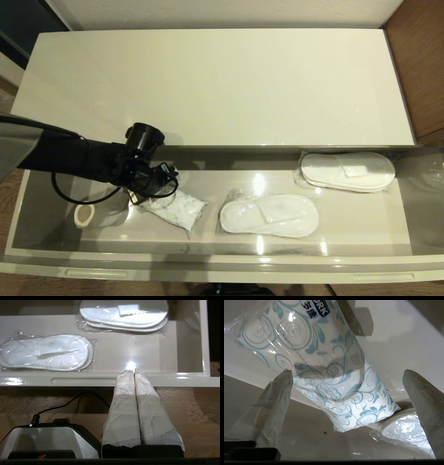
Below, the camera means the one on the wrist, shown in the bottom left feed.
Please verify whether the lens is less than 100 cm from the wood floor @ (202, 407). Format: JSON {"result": true}
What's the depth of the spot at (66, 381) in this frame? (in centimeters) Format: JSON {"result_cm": 29.1}
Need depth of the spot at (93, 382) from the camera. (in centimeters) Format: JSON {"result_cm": 28.6}
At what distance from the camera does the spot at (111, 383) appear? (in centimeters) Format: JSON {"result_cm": 28.2}
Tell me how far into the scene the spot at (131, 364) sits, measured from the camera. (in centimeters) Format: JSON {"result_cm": 45.7}
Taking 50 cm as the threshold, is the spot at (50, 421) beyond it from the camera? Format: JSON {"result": true}
